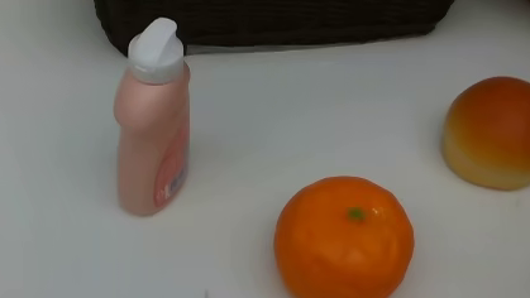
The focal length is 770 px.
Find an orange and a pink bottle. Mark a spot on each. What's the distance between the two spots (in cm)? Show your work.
Orange: pixel (343, 235), depth ≈ 38.4 cm
Pink bottle: pixel (152, 102), depth ≈ 38.9 cm
Difference in the image plane ≈ 11.7 cm
Depth difference = 38.9 − 38.4 = 0.5 cm
Total distance = √(difference in the image plane² + depth difference²) = √(11.7² + 0.5²) = 11.7 cm
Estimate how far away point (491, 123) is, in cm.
44.9
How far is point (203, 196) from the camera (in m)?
0.462
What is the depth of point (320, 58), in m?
0.532
